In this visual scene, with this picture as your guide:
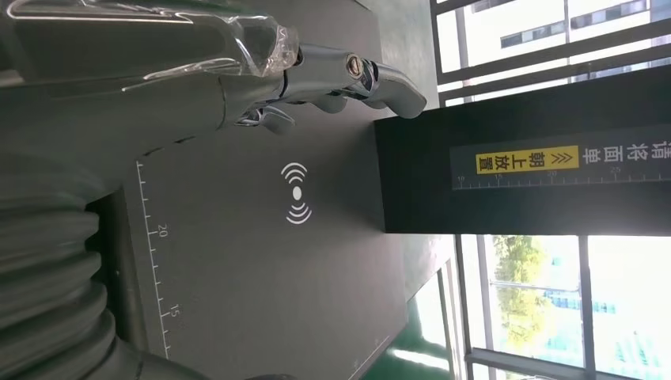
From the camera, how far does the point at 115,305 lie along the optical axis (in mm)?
174

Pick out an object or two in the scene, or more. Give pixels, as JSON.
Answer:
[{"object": "plate", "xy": [262, 277]}]
